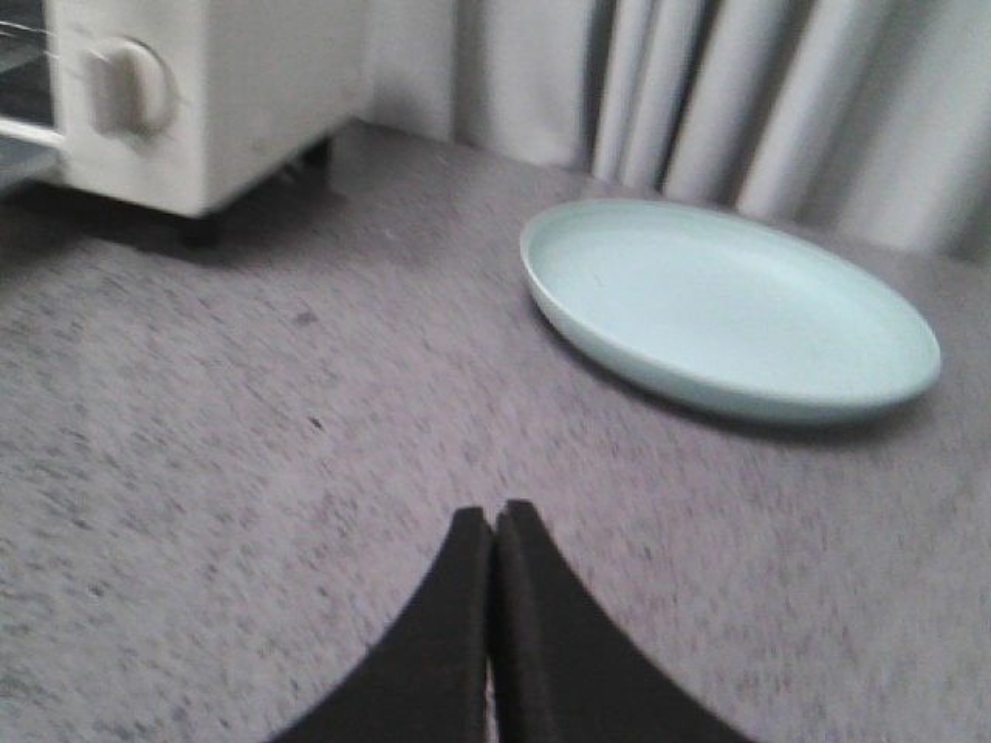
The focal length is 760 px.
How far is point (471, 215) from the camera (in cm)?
47.4
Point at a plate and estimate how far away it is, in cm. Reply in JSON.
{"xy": [717, 310], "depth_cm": 40.7}
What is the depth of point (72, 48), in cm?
31.2
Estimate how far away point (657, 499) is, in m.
0.271
